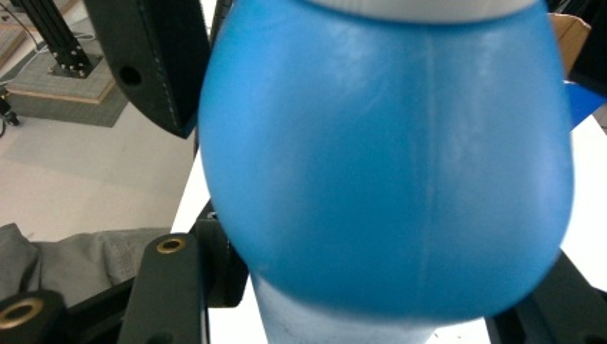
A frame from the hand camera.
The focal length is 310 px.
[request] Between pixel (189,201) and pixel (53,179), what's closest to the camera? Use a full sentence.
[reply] From the camera's viewpoint, the closer of pixel (189,201) and pixel (53,179) is pixel (189,201).
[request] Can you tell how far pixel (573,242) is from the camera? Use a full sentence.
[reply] From the viewpoint of this photo, pixel (573,242) is 344 mm away.
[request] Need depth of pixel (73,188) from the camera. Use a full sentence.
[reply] The photo places pixel (73,188) at a depth of 1092 mm.
